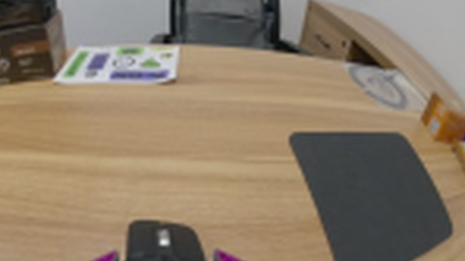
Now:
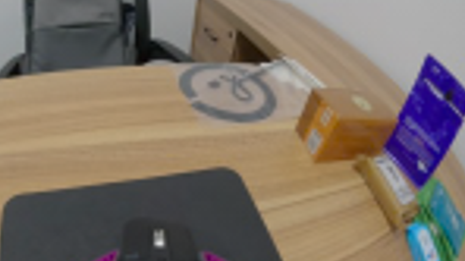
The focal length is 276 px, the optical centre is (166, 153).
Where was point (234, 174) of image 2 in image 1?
[403, 138]
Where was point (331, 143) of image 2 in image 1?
[444, 128]
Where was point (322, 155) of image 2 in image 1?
[438, 135]
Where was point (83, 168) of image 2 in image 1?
[329, 120]
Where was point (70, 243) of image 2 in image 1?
[348, 165]
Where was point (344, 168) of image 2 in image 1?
[446, 147]
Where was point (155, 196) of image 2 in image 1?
[376, 143]
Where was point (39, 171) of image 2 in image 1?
[300, 118]
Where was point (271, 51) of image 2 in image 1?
[385, 62]
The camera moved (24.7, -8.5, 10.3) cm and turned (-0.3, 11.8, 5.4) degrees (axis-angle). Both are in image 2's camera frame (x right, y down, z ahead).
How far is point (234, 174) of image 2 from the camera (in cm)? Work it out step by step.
Same point in image 1: (403, 138)
Lens distortion: too large to triangulate
Estimated depth ≈ 30.0 cm
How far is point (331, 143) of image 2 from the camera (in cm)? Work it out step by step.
Same point in image 1: (444, 128)
Lens distortion: too large to triangulate
Estimated depth ≈ 30.7 cm
